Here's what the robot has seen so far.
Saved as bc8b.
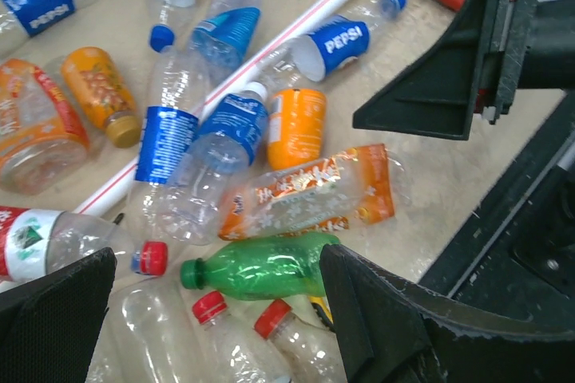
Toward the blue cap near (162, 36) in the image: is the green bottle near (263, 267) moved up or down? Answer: Up.
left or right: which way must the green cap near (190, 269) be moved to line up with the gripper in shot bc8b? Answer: Right.
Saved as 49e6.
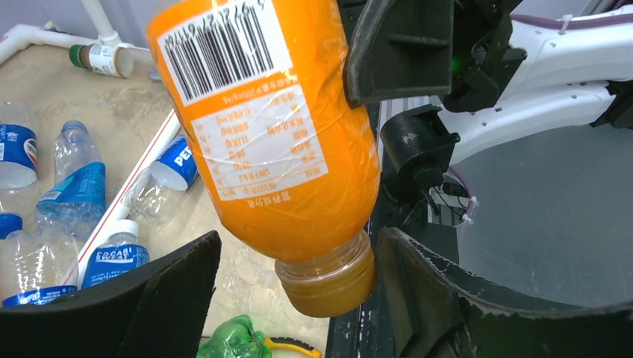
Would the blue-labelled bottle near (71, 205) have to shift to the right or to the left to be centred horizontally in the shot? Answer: Right.
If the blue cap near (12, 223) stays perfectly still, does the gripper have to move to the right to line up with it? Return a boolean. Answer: False
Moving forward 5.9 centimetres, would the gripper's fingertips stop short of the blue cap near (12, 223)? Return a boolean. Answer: True
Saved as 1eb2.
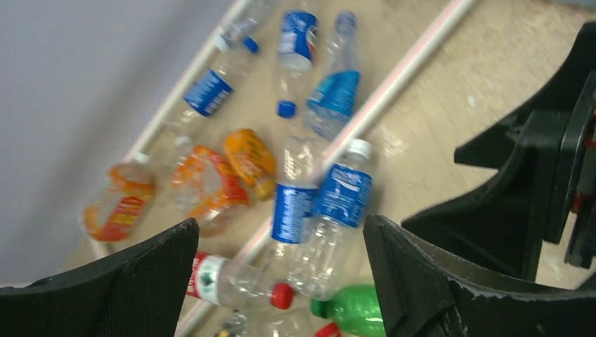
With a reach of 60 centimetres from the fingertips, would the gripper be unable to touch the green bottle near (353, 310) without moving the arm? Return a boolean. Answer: False
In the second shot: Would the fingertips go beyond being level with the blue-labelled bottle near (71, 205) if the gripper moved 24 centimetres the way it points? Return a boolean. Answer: True
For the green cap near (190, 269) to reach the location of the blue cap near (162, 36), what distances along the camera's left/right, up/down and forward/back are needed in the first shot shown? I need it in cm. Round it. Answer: Left: 5 centimetres; up: 27 centimetres; forward: 8 centimetres.
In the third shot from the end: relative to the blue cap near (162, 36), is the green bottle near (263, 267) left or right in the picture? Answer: Right.
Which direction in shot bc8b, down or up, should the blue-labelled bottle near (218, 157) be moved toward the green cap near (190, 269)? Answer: Down.
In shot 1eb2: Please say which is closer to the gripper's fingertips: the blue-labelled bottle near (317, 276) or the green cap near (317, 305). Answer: The blue-labelled bottle.
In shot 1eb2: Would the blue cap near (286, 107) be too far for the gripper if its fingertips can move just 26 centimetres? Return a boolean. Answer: True
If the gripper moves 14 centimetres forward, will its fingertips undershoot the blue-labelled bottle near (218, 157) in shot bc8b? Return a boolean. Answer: True
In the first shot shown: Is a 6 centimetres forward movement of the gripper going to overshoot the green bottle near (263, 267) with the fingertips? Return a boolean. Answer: False
